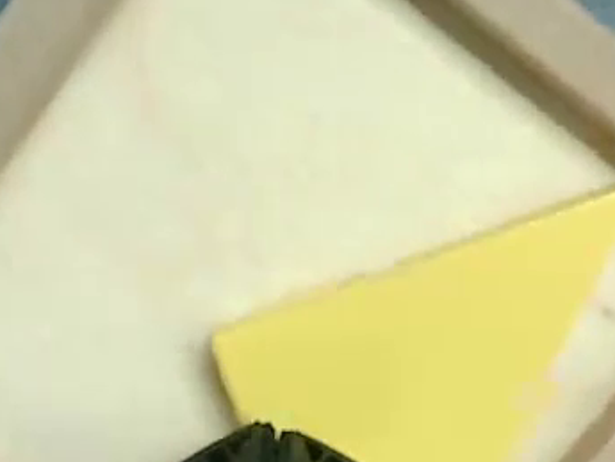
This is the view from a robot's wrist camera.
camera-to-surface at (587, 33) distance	118 mm.
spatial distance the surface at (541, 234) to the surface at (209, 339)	55 mm.
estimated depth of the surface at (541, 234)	121 mm.
